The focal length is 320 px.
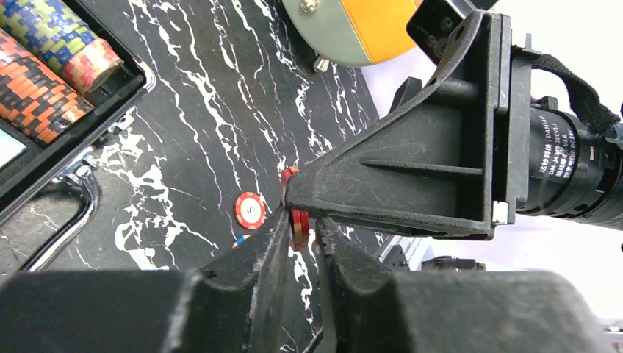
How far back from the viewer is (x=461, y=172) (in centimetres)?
13.0

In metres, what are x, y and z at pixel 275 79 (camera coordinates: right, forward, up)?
(-0.041, 0.425, 0.133)

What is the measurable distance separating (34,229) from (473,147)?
10.28 inches

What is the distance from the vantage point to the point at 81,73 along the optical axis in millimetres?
208

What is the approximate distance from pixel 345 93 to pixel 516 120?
0.446m

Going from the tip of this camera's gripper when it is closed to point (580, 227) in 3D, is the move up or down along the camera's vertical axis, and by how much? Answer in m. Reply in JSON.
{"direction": "down", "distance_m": 0.071}

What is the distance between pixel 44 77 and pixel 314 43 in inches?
13.68

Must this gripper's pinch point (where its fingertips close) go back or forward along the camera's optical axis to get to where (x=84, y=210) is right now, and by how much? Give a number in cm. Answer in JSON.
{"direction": "forward", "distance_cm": 7.1}

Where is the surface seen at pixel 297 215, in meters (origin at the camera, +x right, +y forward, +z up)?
(-0.003, 0.136, -0.015)

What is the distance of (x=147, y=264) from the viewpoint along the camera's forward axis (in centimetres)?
25.1

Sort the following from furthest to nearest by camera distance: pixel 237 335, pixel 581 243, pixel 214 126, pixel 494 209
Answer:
pixel 581 243
pixel 214 126
pixel 494 209
pixel 237 335

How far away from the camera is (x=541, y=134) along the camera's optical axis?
151mm

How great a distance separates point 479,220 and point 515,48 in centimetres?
8.1

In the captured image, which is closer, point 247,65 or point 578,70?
point 247,65

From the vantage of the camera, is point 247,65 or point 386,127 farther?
point 247,65

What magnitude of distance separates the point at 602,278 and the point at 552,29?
455 millimetres

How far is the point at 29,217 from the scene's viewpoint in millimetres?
203

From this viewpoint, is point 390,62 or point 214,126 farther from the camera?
point 390,62

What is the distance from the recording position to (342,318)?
50mm

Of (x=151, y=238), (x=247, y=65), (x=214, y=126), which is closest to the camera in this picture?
(x=151, y=238)

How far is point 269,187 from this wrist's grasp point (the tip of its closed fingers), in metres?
0.226

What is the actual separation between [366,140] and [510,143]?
6.1 cm

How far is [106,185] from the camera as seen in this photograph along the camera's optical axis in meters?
0.241

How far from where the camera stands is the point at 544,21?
1.672 ft

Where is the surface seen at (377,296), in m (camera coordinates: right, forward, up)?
(0.008, 0.036, -0.013)

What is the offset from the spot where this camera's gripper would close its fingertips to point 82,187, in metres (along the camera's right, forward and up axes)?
(-0.147, 0.061, 0.013)

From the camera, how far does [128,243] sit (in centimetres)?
24.4
